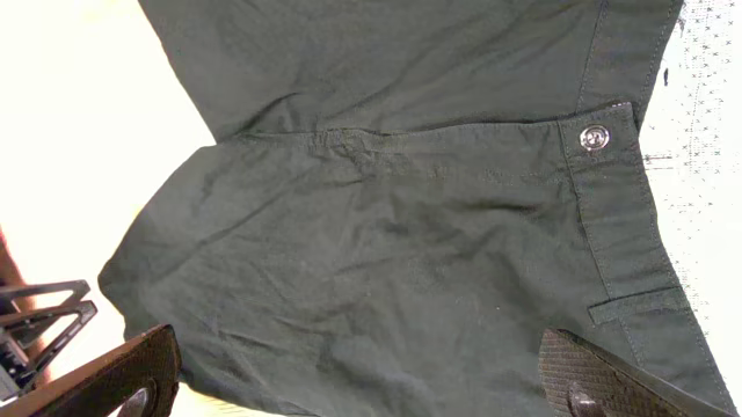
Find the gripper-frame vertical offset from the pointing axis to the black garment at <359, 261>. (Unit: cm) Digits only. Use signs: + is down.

+9.6

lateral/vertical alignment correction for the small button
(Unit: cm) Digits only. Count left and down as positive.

(-14.3, -1.5)

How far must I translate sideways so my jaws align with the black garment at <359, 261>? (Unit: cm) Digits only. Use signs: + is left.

+0.7

